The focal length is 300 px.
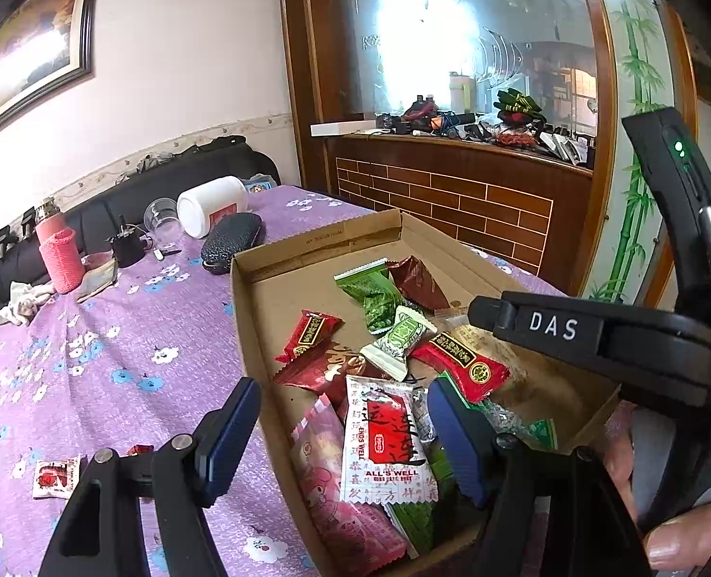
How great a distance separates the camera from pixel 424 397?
6.03 inches

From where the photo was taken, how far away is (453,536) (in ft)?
0.327

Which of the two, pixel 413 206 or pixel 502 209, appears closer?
pixel 502 209

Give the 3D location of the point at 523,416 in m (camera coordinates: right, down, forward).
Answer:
(0.108, 0.080, 0.152)

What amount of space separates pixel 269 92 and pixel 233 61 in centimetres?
32.0

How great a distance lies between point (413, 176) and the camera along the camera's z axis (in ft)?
3.149

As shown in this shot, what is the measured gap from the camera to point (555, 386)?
16.9 cm

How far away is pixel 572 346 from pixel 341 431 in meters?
0.112

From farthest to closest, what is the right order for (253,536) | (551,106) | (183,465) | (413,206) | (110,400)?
(413,206)
(551,106)
(110,400)
(253,536)
(183,465)

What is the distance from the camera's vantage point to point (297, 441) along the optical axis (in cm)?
14.5

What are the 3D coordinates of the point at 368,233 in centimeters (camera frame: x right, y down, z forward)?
(1.5, -6.5, 34.1)

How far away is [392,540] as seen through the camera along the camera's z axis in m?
0.087

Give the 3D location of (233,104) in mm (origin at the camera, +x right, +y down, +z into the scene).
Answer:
(-701, -1099, 1378)

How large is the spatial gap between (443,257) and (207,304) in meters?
0.253

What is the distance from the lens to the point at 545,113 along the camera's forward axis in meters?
0.634

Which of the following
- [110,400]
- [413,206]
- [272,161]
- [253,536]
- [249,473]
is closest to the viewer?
[253,536]

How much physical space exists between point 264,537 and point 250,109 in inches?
75.27

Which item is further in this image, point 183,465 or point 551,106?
point 551,106

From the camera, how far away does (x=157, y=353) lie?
0.221 metres

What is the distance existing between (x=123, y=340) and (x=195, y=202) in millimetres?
254

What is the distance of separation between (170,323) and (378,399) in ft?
0.771

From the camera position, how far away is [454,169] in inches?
32.57

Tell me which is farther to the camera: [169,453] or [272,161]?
[272,161]
